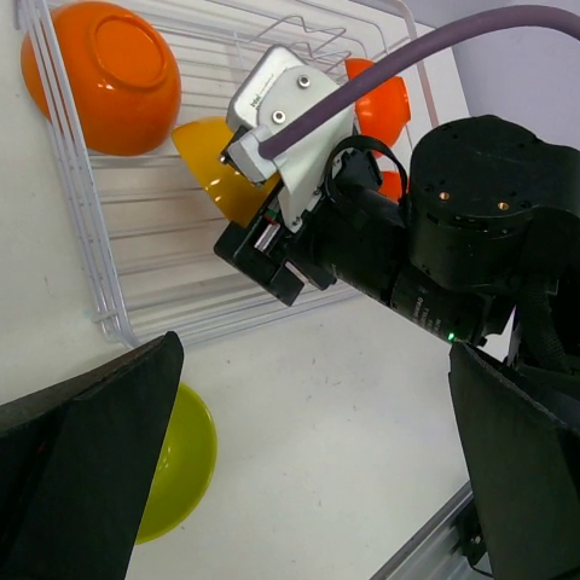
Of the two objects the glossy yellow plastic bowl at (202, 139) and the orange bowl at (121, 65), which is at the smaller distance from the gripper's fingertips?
The glossy yellow plastic bowl
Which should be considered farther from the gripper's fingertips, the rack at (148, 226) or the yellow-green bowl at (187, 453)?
The rack
